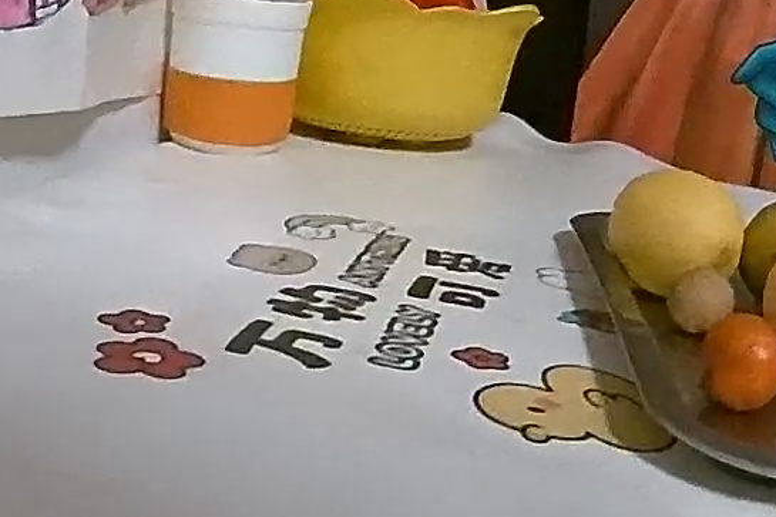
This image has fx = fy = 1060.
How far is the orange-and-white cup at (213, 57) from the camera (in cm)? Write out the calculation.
Real size ≈ 7.4 cm
Edge pixels: (168, 50), (296, 72)
Size in pixels = √((296 - 168)² + (72 - 50)²) = 130 px
Distance from the camera = focal length · real size / size in pixels = 1060 · 7.4 / 130 = 60.3 cm
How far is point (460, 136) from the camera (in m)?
0.693
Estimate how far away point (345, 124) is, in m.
0.666
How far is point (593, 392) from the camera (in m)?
0.307
